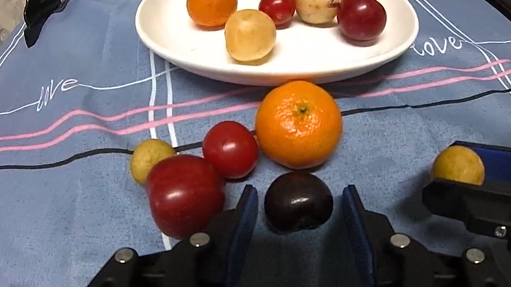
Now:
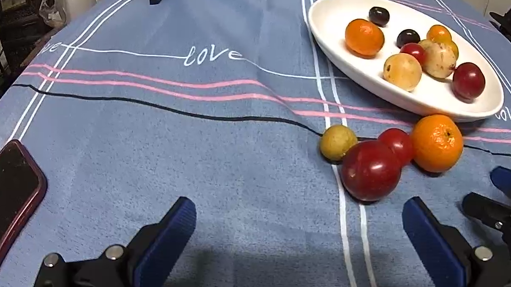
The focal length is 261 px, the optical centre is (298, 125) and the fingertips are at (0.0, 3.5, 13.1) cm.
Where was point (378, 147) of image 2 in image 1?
[177, 163]
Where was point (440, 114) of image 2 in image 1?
[296, 81]
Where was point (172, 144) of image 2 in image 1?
[27, 204]
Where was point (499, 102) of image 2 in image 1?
[410, 34]
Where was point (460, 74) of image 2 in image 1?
[344, 10]
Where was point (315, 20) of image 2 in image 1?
[148, 7]
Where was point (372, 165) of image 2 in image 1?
[168, 193]
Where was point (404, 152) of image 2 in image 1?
[233, 155]
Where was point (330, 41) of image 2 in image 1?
[174, 24]
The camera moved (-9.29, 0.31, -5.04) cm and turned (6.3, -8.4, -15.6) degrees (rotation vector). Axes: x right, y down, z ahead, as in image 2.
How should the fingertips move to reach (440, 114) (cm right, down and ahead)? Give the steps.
Same point in image 1: (296, 81)
Lens distortion: too large to triangulate
Depth by eye ≈ 18.6 cm
Right of the camera ≈ 11.4 cm
Down from the camera ≈ -0.9 cm
Offset = (right, down, depth) − fingertips = (11.4, -0.9, 18.6) − (0.0, 3.5, 13.1) = (11.4, -4.4, 5.5) cm
If I closed now, would that point be between the fingertips? no
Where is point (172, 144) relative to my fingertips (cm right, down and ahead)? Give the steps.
Same point in image 1: (27, 204)
Lens distortion: too large to triangulate
Depth by eye ≈ 17.1 cm
Right of the camera ≈ -9.0 cm
Down from the camera ≈ 1.4 cm
Offset = (right, down, depth) − fingertips = (-9.0, 1.4, 17.1) − (0.0, 3.5, 13.1) = (-9.0, -2.1, 4.0) cm
If I closed now, would that point be between the fingertips? no
